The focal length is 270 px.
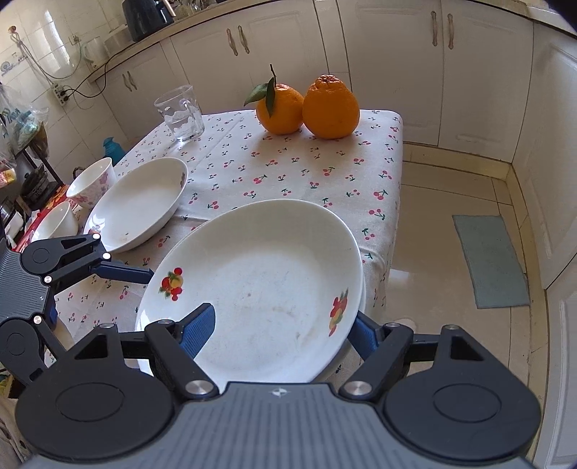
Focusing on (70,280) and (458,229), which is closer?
(70,280)

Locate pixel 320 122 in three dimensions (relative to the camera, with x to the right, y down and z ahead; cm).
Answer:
(5.5, -17.0, 33.4)

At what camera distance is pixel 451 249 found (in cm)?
78.9

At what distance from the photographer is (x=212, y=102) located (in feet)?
4.101

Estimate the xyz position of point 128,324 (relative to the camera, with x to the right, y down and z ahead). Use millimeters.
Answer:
(-157, 79, 240)

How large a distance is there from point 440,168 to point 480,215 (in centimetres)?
31.1

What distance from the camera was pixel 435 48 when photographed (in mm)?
640

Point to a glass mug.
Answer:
[180, 112]

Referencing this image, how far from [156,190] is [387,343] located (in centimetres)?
39.4

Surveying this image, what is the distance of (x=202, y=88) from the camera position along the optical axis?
119.0 centimetres

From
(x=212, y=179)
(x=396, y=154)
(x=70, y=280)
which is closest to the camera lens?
(x=70, y=280)

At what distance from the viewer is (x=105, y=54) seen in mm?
1187

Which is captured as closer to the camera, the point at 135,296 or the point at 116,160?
the point at 135,296

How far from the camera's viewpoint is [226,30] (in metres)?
0.874

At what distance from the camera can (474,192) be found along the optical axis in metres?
0.901

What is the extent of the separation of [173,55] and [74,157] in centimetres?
99.4

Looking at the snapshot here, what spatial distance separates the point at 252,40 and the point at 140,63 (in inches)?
29.65

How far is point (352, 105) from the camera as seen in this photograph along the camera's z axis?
12.27 inches

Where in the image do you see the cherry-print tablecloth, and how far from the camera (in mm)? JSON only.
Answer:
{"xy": [289, 173], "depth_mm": 328}

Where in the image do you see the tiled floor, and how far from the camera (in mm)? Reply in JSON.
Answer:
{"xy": [451, 252], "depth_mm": 781}
